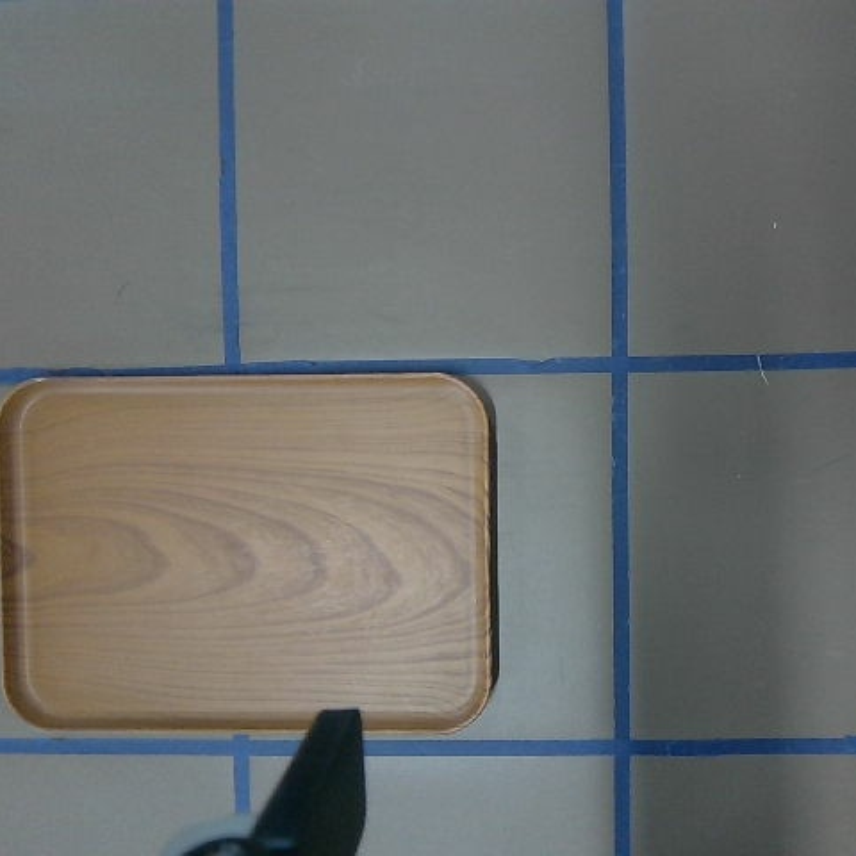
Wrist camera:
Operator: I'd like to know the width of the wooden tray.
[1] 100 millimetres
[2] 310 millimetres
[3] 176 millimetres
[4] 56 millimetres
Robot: [2] 310 millimetres
